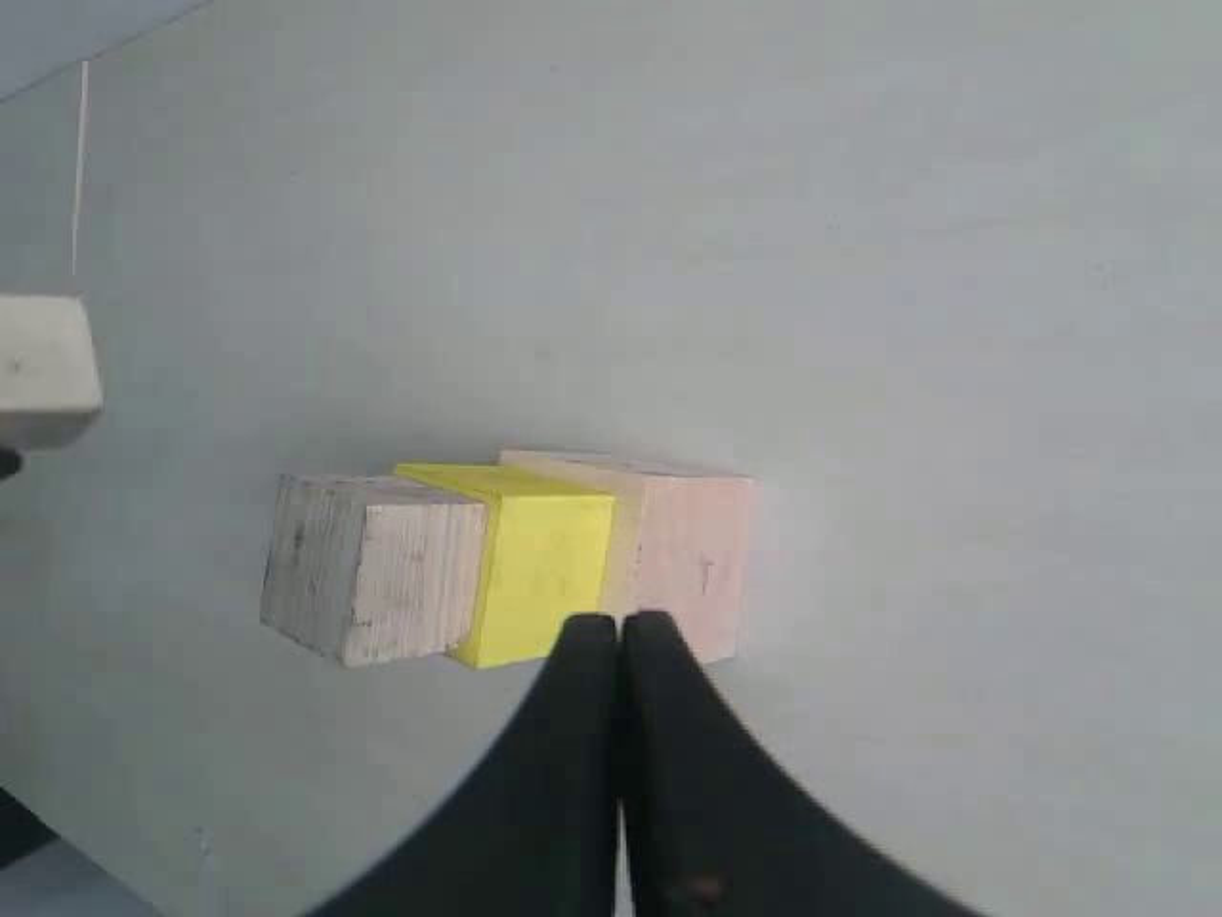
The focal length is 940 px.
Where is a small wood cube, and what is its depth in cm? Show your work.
Position in the image: (375, 558)
Edge pixels: (270, 556), (476, 587)
Size in the image = √((476 − 270)² + (587 − 556)²) = 208 px
Real size ≈ 7.0 cm
Depth = focal length × real size ÷ size in the image = 940 × 7.0 ÷ 208 = 31.6 cm
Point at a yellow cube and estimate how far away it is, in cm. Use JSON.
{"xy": [548, 526], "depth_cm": 35.1}
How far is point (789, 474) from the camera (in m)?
0.414
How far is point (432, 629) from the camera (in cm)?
31.5
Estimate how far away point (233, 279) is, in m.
0.715
